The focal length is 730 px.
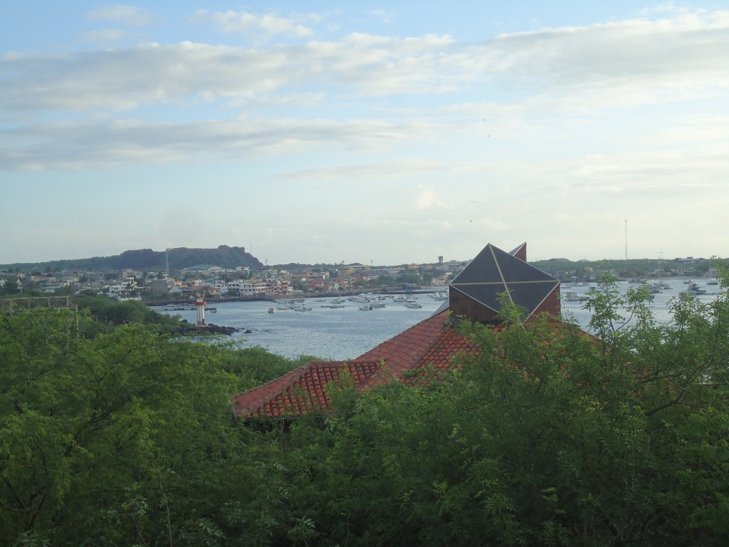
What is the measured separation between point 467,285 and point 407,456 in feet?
40.3

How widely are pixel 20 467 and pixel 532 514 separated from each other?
243 inches

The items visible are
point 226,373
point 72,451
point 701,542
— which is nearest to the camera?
point 701,542

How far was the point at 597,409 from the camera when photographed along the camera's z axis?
797cm

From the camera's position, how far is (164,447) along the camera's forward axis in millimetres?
10836

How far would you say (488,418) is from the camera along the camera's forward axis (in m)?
9.02

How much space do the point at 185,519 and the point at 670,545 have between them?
6226 millimetres

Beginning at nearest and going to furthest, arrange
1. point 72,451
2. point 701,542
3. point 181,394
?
point 701,542 < point 72,451 < point 181,394

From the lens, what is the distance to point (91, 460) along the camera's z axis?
31.0 ft

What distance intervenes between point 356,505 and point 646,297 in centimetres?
482

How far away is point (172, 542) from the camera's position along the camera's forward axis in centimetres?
910

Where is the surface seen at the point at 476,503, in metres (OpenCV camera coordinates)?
(1.32, 2.70, 8.59)

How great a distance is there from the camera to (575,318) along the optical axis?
9.07 metres

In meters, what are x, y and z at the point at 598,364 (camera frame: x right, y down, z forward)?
(2.69, 1.04, 8.41)

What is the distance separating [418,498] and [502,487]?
3.93 ft

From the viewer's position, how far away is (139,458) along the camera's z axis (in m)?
9.66

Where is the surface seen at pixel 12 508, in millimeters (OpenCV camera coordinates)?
(-4412, 2940, 9156)

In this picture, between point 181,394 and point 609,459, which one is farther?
point 181,394

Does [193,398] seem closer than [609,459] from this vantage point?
No

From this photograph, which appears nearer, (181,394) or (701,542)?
(701,542)

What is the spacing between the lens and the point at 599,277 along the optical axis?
8.92m

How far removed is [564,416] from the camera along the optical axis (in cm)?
841

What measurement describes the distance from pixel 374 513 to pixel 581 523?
2790 mm
